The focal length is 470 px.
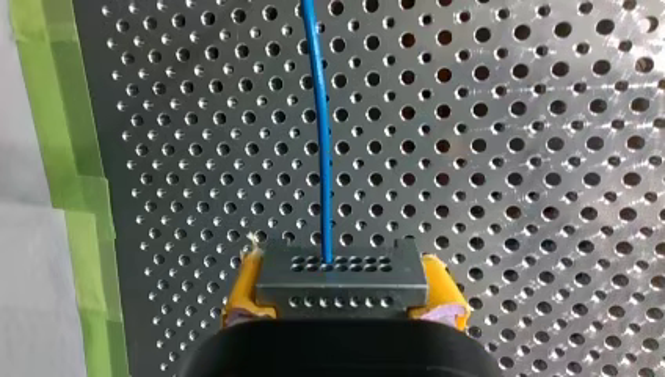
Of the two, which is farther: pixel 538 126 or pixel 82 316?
pixel 82 316

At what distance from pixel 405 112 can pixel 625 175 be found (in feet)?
0.410

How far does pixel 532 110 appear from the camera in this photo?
262 millimetres

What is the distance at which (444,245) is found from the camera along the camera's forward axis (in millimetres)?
296

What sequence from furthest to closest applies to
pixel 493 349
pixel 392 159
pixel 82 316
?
pixel 82 316 > pixel 493 349 > pixel 392 159

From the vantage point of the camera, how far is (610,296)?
0.914 feet

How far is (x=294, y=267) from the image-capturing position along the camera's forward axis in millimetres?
117

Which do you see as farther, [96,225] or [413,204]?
[96,225]

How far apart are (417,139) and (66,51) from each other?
0.241m

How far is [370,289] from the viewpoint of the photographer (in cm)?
11.0

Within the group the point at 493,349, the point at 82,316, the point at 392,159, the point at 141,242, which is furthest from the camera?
the point at 82,316

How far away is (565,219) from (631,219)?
34mm

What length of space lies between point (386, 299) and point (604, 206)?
0.210m

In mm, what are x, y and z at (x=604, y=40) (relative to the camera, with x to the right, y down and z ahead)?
(139, -83, 245)

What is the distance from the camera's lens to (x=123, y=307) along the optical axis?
0.365 metres

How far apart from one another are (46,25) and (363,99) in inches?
8.66

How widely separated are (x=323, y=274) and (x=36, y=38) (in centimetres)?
31.3

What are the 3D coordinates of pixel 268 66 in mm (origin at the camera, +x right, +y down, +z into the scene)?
(-40, -82, 289)

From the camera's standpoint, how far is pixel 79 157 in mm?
338

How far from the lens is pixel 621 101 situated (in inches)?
9.86

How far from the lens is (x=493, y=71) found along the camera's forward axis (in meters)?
0.261

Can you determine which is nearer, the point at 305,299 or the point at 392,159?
the point at 305,299

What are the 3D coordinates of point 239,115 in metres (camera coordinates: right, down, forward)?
(-0.061, -0.055, 0.301)
